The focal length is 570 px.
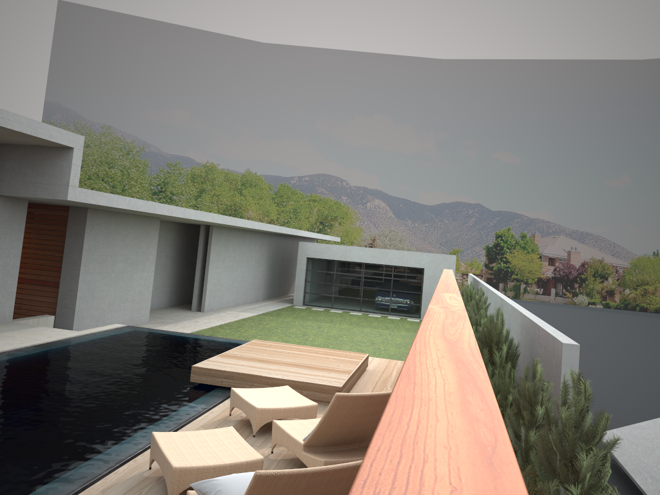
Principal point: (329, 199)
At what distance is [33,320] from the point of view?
37.3 feet

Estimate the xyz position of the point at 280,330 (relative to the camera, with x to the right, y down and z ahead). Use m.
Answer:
(-1.47, 3.90, 17.00)

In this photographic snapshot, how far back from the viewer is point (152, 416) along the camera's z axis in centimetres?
606

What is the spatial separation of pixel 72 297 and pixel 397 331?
1056 centimetres

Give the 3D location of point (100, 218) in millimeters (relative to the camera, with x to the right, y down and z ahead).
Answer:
(-5360, 432, 13323)

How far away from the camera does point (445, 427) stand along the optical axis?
67cm

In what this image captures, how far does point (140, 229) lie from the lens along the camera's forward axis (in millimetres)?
15077

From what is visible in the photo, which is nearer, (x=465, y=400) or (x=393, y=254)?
(x=465, y=400)

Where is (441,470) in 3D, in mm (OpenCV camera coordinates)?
(104, 253, 534)

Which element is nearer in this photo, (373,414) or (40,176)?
(373,414)

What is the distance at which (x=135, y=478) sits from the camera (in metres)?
4.48

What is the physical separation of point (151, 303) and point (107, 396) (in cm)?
1272

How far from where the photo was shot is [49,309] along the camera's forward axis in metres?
13.1

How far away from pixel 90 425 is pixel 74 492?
1.54 metres

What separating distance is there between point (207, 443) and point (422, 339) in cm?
386

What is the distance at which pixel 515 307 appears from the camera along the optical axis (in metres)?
11.3

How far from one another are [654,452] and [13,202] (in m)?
11.6

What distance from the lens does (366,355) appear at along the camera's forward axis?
30.6 feet

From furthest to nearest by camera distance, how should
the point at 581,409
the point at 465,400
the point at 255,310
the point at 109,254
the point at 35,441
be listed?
the point at 255,310 → the point at 109,254 → the point at 35,441 → the point at 581,409 → the point at 465,400

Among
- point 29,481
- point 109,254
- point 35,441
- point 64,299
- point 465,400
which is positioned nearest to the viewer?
point 465,400

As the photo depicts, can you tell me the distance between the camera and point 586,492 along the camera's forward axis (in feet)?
11.1

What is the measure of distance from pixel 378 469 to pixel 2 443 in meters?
5.60

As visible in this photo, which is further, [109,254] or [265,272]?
[265,272]
